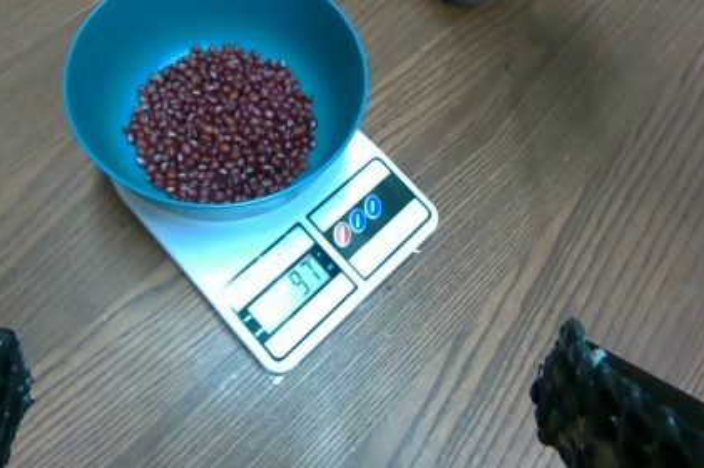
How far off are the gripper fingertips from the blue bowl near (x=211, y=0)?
30.3 cm.
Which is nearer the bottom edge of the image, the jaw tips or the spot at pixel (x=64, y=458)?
The spot at pixel (x=64, y=458).
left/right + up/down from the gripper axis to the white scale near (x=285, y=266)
0.5 cm left and 13.1 cm down.
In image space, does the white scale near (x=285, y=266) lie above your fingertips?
Yes.
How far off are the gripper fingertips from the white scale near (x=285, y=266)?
24.4 cm.
